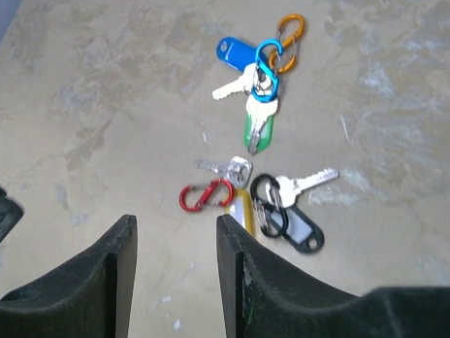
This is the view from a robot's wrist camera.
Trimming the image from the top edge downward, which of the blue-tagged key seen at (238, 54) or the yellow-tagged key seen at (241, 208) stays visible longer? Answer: the yellow-tagged key
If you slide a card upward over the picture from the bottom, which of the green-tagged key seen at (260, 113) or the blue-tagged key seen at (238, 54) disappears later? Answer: the blue-tagged key
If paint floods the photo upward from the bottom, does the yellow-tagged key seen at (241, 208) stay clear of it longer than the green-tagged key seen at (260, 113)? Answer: no
